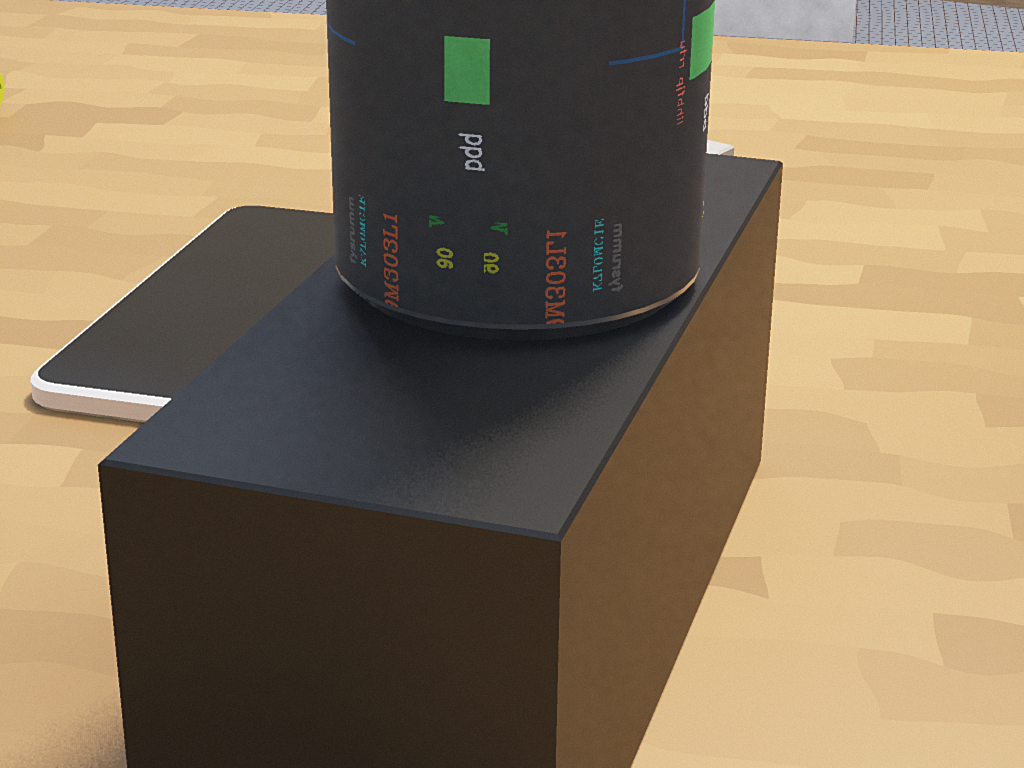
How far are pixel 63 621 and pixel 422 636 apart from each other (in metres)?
0.143

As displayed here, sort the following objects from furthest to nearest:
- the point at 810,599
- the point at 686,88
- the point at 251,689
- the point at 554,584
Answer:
the point at 810,599, the point at 686,88, the point at 251,689, the point at 554,584

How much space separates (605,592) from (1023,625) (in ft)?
0.452

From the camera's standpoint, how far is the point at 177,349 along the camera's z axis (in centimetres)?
52.5

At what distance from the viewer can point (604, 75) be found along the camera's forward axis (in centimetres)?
32.6

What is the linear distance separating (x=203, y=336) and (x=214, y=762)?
228mm

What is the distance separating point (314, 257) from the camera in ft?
1.936

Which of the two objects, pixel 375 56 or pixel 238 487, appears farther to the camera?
pixel 375 56

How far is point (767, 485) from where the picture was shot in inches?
18.57

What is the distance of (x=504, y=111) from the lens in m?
0.325

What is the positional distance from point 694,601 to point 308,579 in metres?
0.134

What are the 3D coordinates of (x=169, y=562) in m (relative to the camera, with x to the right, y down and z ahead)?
(-0.057, 0.030, 0.307)

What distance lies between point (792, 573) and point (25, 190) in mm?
358

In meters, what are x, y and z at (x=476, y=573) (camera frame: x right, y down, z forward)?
(-0.006, 0.030, 0.289)

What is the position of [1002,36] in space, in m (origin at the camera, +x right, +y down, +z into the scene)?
(0.868, -0.615, 3.277)

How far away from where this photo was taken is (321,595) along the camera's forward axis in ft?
0.985

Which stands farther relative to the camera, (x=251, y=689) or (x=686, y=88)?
(x=686, y=88)

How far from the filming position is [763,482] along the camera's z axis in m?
0.473

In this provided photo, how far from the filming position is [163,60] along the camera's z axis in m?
0.830

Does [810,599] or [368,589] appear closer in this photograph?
[368,589]

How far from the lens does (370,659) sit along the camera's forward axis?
0.993 feet

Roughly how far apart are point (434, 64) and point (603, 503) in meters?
0.083

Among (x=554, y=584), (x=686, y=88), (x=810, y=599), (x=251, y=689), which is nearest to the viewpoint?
(x=554, y=584)
